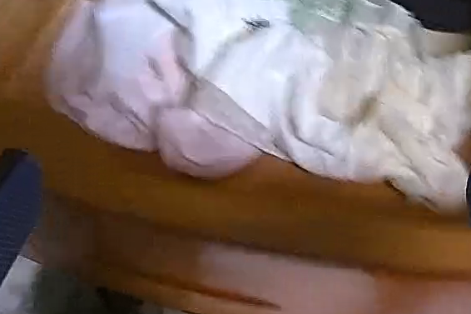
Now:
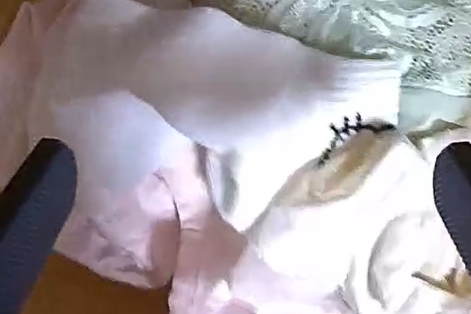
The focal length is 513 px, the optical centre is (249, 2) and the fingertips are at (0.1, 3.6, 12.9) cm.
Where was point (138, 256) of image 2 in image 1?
[142, 125]
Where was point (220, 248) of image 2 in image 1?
[192, 104]
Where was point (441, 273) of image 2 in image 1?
[339, 115]
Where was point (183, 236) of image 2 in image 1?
[170, 109]
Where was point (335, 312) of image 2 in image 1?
[273, 152]
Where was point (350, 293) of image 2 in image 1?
[279, 132]
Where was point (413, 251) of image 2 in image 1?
[314, 98]
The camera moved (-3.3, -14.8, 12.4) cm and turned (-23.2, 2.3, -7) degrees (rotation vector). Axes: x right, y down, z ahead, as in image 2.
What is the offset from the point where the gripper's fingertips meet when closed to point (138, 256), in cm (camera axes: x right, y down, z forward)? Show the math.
Match in image 1: (142, 125)
Lens distortion: noticeable, but triangulation still works here
With the camera's turn undone = (142, 125) rotated by (23.2, -2.3, 7) degrees = (120, -101)
Disparity in y = -101 - 256 = -357 px
Pixels from centre = -101 - 2 = -103 px
Depth = (focal length * move down - pixels from centre * move ahead) / disparity = (513 * (-14.8) - (-103) * 12.4) / (-357) = (-7592.4 - (-1277.2)) / (-357) = -6315.2 / (-357) = 17.7 cm
Right of the camera ~ -4.3 cm
Down from the camera ~ 9.8 cm
Offset = (right, down, depth) - fingertips = (-4.3, 9.8, 17.7) - (0.1, 3.6, 12.9) = (-4.4, 6.2, 4.8) cm
If I closed now, would that point be between the fingertips? no
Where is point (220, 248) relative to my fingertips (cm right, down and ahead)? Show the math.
Match in image 1: (192, 104)
Lens distortion: noticeable, but triangulation still works here
With the camera's turn undone = (192, 104) rotated by (23.2, -2.3, 7) degrees = (171, -115)
Disparity in y = -115 - 248 = -363 px
Pixels from centre = -115 - 2 = -117 px
Depth = (focal length * move down - pixels from centre * move ahead) / disparity = (513 * (-14.8) - (-117) * 12.4) / (-363) = (-7592.4 - (-1450.8)) / (-363) = -6141.6 / (-363) = 16.9 cm
Right of the camera ~ -1.0 cm
Down from the camera ~ 8.8 cm
Offset = (right, down, depth) - fingertips = (-1.0, 8.8, 16.9) - (0.1, 3.6, 12.9) = (-1.1, 5.2, 4.0) cm
If I closed now, would that point be between the fingertips? no
